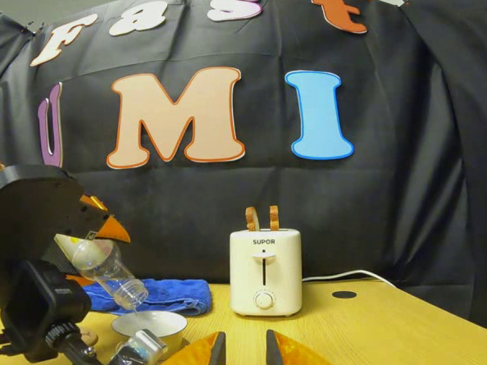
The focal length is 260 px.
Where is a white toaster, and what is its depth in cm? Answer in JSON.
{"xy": [265, 249], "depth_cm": 43.6}
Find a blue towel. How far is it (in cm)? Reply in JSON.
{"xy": [180, 297], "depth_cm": 47.1}
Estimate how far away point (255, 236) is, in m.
0.441
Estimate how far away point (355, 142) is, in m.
0.642
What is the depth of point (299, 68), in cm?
65.1
